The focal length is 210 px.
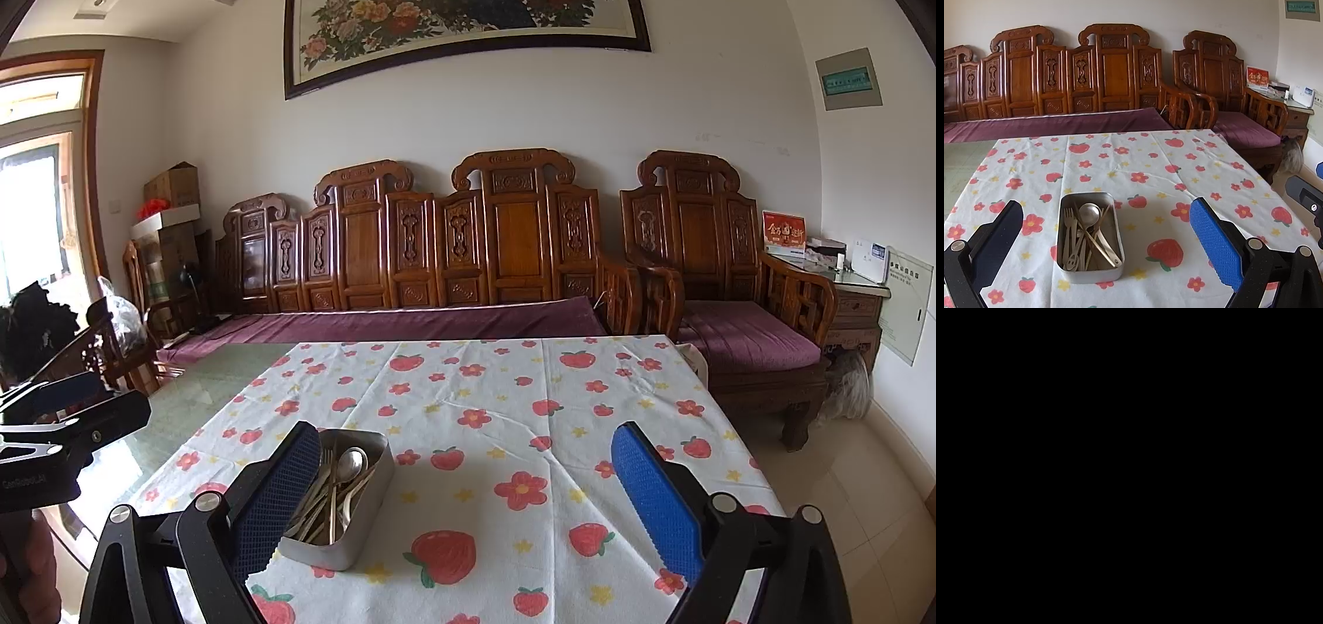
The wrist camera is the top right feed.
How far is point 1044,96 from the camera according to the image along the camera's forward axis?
1364mm

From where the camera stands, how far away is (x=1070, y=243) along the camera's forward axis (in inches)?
15.95

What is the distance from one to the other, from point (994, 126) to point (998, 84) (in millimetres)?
352

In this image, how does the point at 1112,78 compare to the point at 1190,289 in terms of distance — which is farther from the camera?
the point at 1112,78

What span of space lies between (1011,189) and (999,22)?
55.20 inches

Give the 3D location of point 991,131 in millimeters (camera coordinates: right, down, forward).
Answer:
(-898, -132, 1105)

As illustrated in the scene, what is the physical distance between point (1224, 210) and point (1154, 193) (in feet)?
0.675

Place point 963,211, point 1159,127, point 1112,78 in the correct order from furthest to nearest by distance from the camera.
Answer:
1. point 1112,78
2. point 1159,127
3. point 963,211

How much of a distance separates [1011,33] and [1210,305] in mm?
1785

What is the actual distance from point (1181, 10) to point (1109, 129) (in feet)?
3.728

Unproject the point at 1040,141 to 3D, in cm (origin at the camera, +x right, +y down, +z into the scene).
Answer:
(-38.8, -5.2, 80.3)

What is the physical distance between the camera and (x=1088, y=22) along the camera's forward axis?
1.273 metres

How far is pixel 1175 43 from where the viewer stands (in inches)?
57.39

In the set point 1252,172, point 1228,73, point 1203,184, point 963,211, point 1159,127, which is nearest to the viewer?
point 963,211

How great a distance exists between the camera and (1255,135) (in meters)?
1.175

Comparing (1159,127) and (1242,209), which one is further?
(1159,127)

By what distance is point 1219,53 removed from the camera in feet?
4.918

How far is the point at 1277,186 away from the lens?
1334 millimetres

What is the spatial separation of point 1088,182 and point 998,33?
1442mm

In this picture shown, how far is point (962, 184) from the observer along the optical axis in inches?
20.23

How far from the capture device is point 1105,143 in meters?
0.820

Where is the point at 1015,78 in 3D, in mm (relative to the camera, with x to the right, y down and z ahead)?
(-862, -557, 1281)

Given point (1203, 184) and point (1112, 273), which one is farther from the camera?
point (1203, 184)
